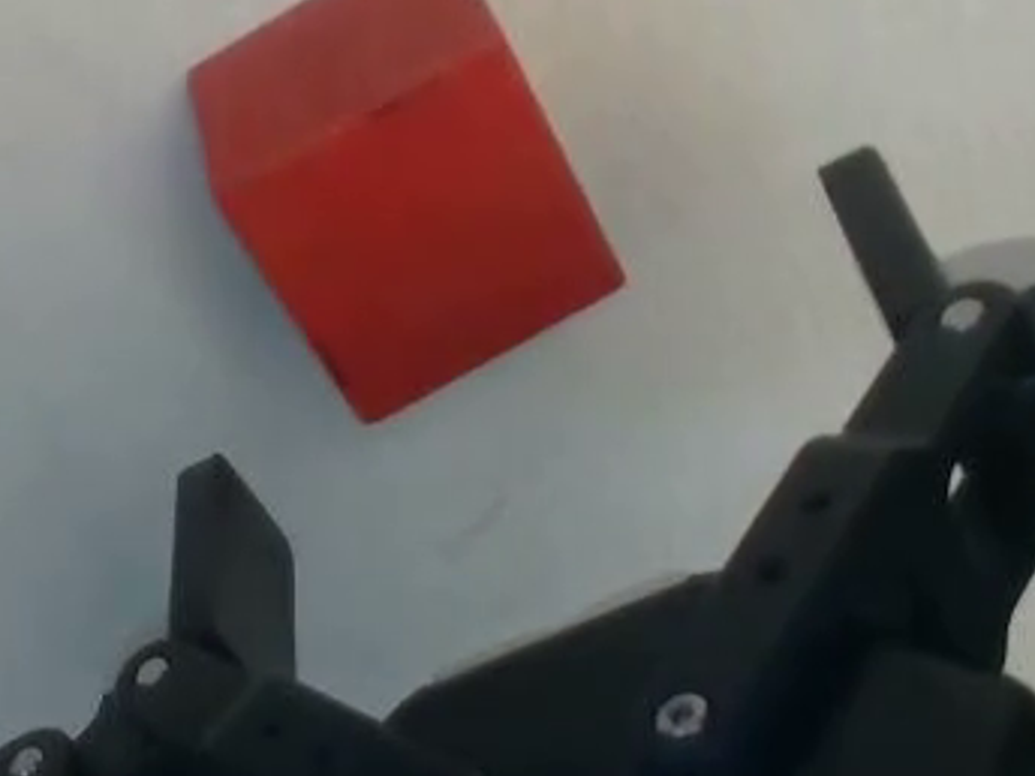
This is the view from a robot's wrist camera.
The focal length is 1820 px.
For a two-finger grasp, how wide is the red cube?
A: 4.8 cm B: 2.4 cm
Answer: A: 4.8 cm
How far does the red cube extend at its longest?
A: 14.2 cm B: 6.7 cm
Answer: B: 6.7 cm
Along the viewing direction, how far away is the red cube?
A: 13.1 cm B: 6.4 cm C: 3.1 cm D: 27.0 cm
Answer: D: 27.0 cm
